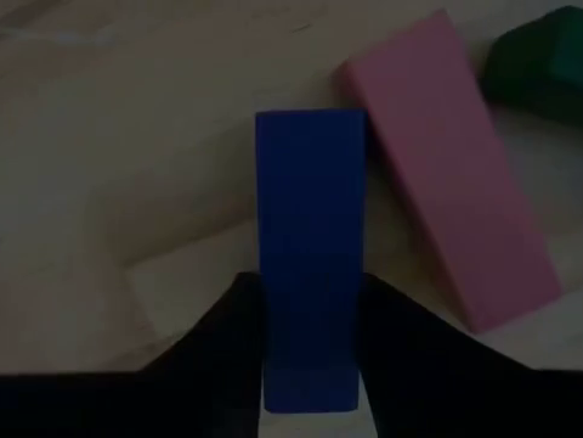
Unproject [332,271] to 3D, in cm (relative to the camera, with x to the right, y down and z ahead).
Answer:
(0.9, 1.2, 8.9)

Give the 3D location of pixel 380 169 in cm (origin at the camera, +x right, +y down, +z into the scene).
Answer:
(2.1, -1.2, 9.6)

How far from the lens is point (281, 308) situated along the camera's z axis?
9.0 cm

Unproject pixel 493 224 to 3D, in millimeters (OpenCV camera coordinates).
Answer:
(43, 1, 86)

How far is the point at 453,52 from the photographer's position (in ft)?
0.26

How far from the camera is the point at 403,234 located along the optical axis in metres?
0.10

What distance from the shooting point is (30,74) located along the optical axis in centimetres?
8.7

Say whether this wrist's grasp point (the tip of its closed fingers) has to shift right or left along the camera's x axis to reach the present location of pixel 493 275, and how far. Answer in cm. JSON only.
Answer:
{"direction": "right", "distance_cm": 4.0}

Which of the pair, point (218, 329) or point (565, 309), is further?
point (565, 309)

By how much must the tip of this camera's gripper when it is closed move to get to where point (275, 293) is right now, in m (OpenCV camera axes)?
(-0.009, -0.003, -0.020)

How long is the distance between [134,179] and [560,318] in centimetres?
11.2

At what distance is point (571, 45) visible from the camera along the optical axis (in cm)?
7.5

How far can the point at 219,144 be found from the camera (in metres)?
0.09

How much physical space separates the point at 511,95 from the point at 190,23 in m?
0.07

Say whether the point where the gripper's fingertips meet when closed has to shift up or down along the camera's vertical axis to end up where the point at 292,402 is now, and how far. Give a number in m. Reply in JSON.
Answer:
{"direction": "down", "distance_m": 0.025}

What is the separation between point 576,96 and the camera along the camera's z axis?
7.9cm

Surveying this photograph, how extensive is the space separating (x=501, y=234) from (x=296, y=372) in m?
0.06

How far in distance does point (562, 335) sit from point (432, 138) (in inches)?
2.57

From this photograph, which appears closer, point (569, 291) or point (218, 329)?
point (218, 329)

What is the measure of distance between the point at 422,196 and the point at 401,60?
0.093 feet

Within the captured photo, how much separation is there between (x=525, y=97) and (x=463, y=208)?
2.7 centimetres

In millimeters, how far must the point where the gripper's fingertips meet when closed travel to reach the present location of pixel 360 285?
21

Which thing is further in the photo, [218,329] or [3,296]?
[3,296]

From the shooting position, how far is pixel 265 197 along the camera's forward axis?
0.09 meters

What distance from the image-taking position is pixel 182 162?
92 mm
